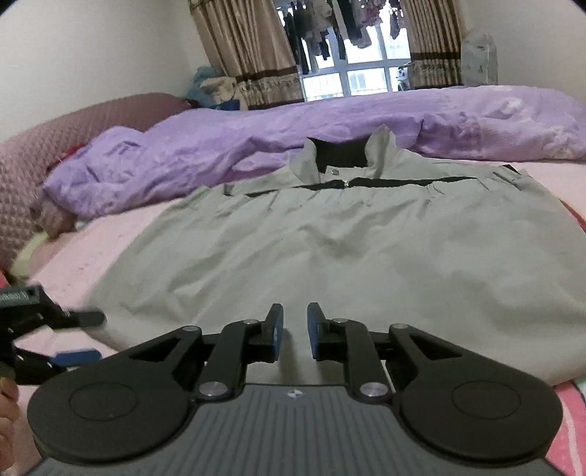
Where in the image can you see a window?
[359, 73]

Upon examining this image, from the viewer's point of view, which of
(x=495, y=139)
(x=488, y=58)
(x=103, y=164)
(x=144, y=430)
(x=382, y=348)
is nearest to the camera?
(x=144, y=430)

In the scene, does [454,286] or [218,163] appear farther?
[218,163]

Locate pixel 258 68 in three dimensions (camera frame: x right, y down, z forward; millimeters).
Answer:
(-325, -1558, 2007)

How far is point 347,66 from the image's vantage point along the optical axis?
10.172ft

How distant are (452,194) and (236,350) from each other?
0.994 ft

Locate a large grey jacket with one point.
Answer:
[348, 249]

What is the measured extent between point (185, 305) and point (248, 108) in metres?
2.325

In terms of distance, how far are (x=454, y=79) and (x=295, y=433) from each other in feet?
8.787

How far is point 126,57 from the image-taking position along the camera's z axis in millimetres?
1541

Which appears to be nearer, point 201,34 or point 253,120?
point 253,120

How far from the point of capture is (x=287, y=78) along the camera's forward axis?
2.057 metres

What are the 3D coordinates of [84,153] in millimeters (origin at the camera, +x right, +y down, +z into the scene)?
(-867, -381, 823)

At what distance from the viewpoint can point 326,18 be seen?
2.176 metres

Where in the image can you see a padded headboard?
(29, 165)

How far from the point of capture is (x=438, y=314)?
16.1 centimetres

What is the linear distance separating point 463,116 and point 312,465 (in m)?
0.563

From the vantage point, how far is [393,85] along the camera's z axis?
311.6cm

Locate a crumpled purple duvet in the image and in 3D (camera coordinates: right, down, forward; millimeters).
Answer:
(256, 139), at (-81, -228, 546)

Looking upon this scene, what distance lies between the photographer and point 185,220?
36.1 cm

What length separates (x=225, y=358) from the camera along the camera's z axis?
0.070 m
